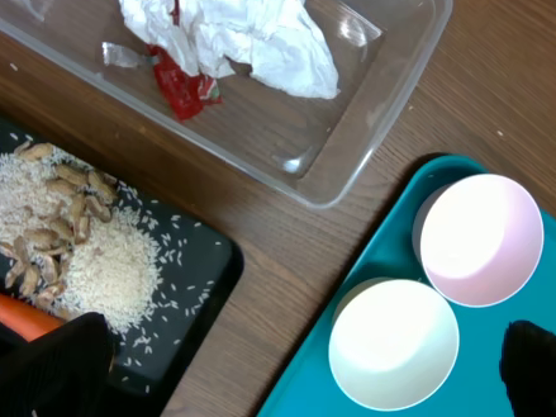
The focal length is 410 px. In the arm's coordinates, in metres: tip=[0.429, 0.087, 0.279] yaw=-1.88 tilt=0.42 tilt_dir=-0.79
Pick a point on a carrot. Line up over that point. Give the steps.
Carrot: pixel (32, 322)
Spot straight below the gripper: (245, 198)
Error right in the picture ~ -0.175 m
Error up in the picture ~ -0.098 m
Picture right, in the arm's axes = (cos(yaw), sin(yaw)) = (cos(-1.88), sin(-1.88)) = (-0.304, -0.953)
Picture up, in the arm's axes = (-sin(yaw), cos(yaw)) = (0.953, -0.304)
Move = error right * picture right + error up * picture up = -0.175 * (-0.304, -0.953) + (-0.098) * (0.953, -0.304) = (-0.040, 0.197) m
Goal = tip + move = (0.429, 0.087) + (-0.040, 0.197) = (0.389, 0.284) m
Distance to move = sqrt((-0.040)**2 + 0.197**2) = 0.201 m
Lined up already (within 0.02 m)? 0.201 >= 0.02, so no
